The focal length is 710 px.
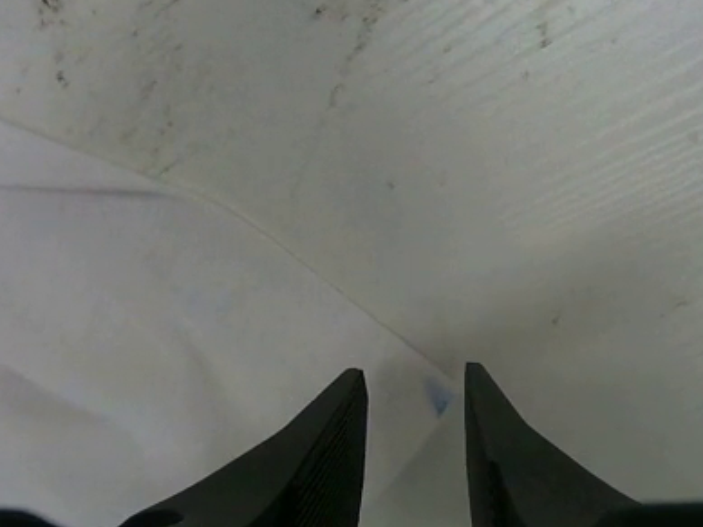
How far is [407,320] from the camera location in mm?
167

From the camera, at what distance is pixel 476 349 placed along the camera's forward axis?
0.533 feet

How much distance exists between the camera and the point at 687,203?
0.467ft

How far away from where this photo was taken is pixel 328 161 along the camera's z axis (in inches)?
6.53

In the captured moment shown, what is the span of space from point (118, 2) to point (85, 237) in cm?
5.8

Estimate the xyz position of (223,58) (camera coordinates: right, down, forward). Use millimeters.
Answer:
(-29, -47, 170)

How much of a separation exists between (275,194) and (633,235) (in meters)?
0.082

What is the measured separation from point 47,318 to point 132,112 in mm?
61

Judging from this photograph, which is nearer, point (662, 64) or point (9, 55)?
point (662, 64)

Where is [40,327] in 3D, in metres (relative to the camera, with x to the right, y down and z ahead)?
(-0.082, 0.017, 0.200)

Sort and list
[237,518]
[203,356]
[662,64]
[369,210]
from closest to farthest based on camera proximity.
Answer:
[237,518] < [662,64] < [369,210] < [203,356]

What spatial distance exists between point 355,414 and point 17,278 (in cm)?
11.5

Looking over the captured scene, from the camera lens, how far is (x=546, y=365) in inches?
6.22

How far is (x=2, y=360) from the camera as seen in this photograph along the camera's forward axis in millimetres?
206

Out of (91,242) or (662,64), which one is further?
(91,242)

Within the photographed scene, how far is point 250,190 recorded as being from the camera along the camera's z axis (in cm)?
17.3

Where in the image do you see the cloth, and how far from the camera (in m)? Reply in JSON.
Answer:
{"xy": [74, 322], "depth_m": 0.196}

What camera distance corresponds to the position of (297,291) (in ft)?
0.571
